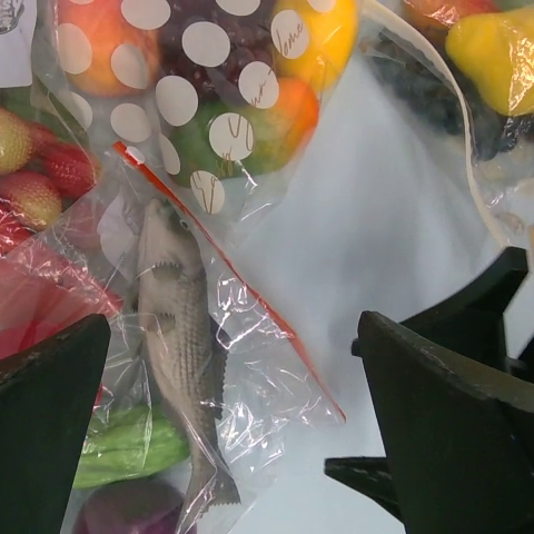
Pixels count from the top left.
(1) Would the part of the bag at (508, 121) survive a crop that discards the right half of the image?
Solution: no
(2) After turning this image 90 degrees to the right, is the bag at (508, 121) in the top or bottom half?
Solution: bottom
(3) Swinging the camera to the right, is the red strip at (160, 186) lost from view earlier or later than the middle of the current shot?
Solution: earlier
